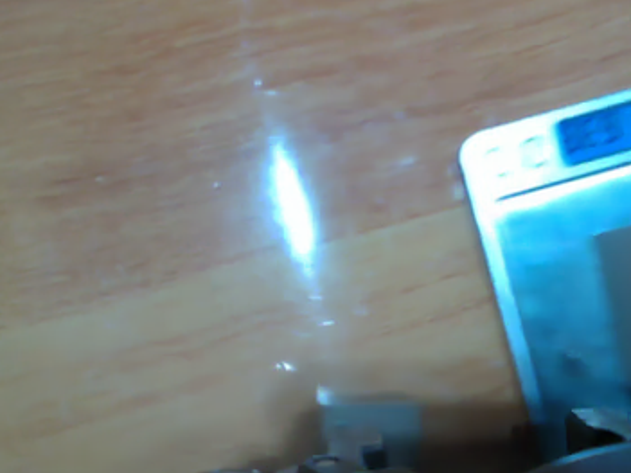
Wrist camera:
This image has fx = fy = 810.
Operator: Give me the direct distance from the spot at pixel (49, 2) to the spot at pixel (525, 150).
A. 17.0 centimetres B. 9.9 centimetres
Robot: A
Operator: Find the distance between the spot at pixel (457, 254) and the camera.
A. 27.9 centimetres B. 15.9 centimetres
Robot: A
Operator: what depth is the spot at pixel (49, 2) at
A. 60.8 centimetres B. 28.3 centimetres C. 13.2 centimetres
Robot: B
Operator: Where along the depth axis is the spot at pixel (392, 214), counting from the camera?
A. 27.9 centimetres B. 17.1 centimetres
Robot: A
